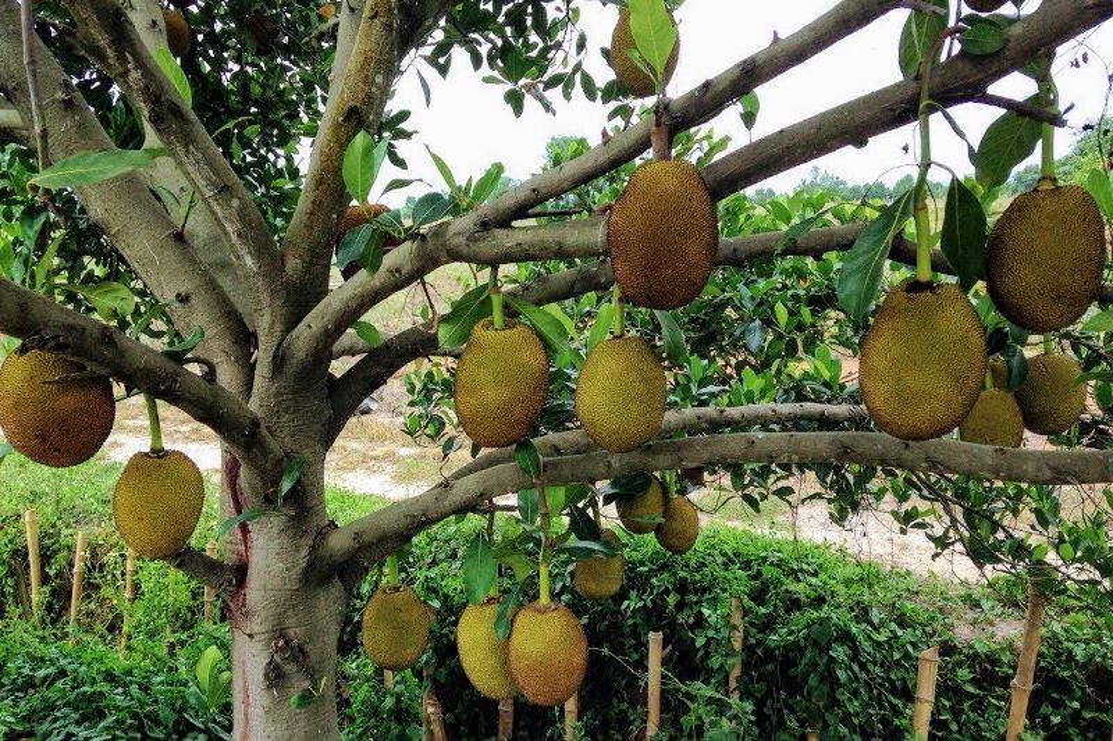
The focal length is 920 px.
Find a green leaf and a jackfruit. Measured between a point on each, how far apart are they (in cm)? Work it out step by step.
Green leaf: at (871, 257), depth ~ 121.9 cm
Jackfruit: at (923, 360), depth ~ 119.8 cm
Offset in the image plane ~ 14.9 cm
Depth offset = 121.9 - 119.8 = 2.1 cm
Distance = sqrt(offset in the image plane**2 + depth offset**2) = sqrt(14.9**2 + 2.1**2) = 15.0 cm
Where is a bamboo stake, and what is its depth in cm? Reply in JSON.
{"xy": [1026, 662], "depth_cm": 337.2}
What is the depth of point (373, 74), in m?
1.754
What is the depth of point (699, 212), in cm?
125.9
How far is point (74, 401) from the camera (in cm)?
140.5
